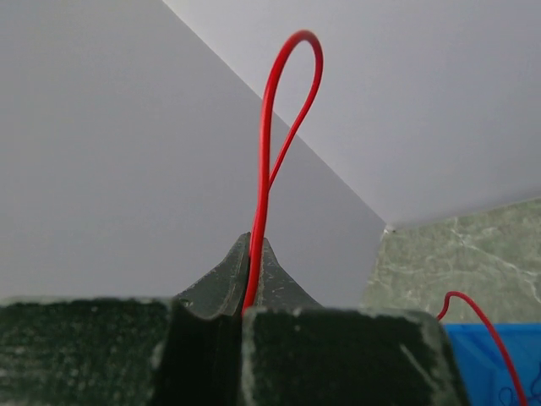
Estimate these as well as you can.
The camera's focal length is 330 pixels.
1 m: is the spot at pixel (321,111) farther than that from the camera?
Nope.
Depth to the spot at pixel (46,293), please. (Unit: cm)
Looks like 50.5 cm.
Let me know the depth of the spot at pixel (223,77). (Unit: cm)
I'd estimate 79.4 cm.
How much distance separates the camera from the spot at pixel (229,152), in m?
Its depth is about 0.750 m.
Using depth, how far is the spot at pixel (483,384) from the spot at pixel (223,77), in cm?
78.0 cm or so.
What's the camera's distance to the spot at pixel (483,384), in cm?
The depth is 48.5 cm.
